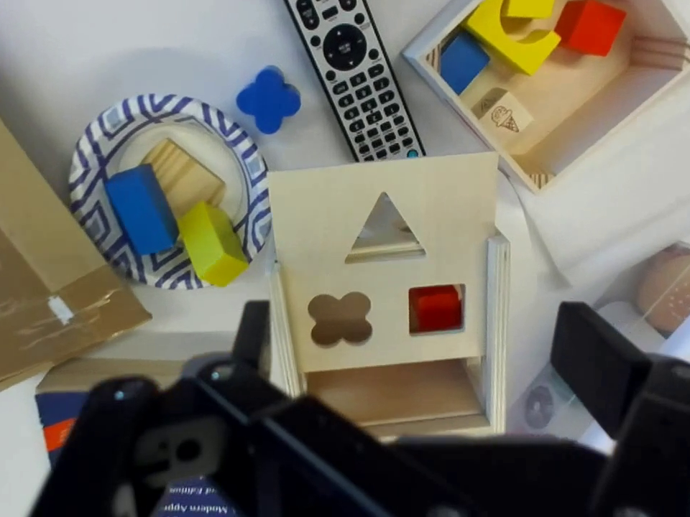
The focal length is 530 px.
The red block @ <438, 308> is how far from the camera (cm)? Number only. 32.7
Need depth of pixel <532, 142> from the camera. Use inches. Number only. 16.5
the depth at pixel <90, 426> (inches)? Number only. 3.7
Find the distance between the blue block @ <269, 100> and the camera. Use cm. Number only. 35.1
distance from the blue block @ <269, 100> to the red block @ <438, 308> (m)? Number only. 0.175
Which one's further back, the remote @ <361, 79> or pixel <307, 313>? remote @ <361, 79>
